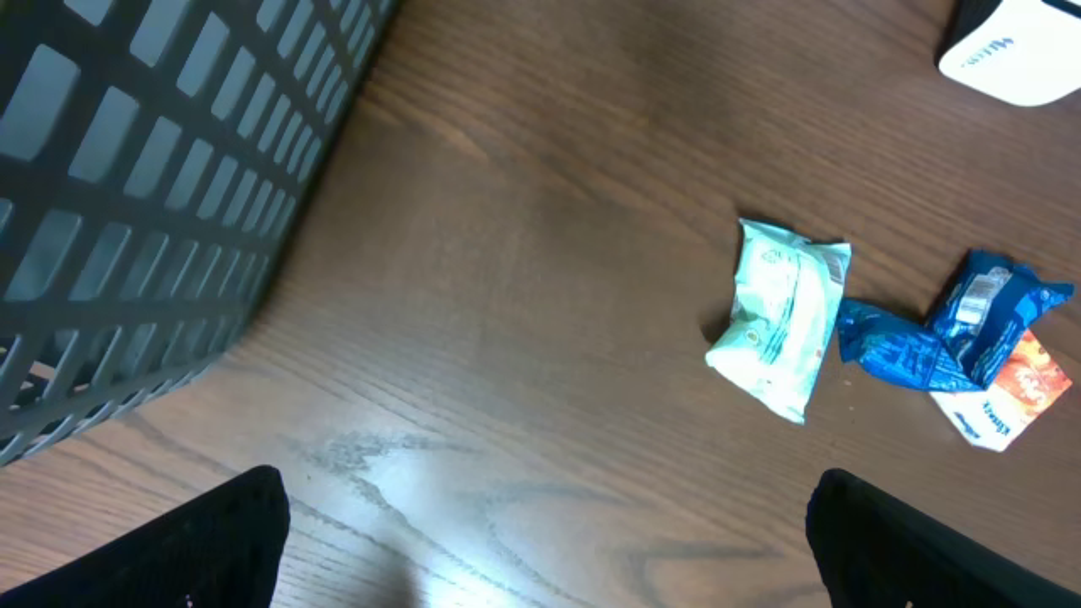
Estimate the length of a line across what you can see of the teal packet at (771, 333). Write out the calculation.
Real size ~ 11.2 cm
Edges: (756, 397), (797, 235)
Apparent size = sqrt((797 - 756)**2 + (397 - 235)**2) = 167 px
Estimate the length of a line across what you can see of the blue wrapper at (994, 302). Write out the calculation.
Real size ~ 7.9 cm
Edges: (949, 353), (1027, 266)
Apparent size = sqrt((1027 - 949)**2 + (353 - 266)**2) = 117 px
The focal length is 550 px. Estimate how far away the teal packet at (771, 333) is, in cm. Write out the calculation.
Depth = focal length * real size / apparent size = 550 * 11.2 / 167 = 36.9 cm
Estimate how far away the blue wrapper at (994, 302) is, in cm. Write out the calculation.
Depth = focal length * real size / apparent size = 550 * 7.9 / 117 = 37.1 cm
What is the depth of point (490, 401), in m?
0.36
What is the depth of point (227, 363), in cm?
34.8
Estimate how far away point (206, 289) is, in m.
0.26
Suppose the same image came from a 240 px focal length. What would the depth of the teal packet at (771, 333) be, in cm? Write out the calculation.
Depth = focal length * real size / apparent size = 240 * 11.2 / 167 = 16.1 cm
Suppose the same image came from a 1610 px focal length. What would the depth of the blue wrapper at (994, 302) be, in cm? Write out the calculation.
Depth = focal length * real size / apparent size = 1610 * 7.9 / 117 = 108.7 cm
